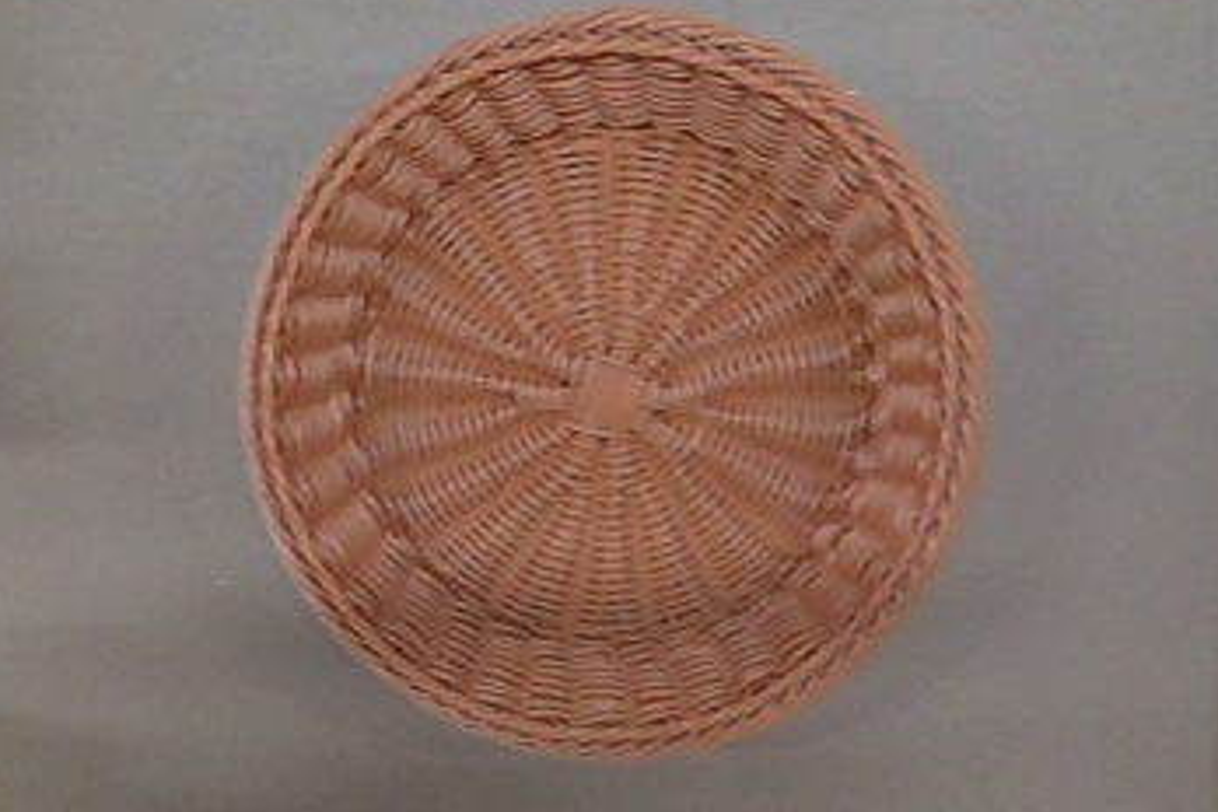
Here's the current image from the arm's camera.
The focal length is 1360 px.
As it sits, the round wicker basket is 0.059 m tall.
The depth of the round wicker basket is 0.577 m.
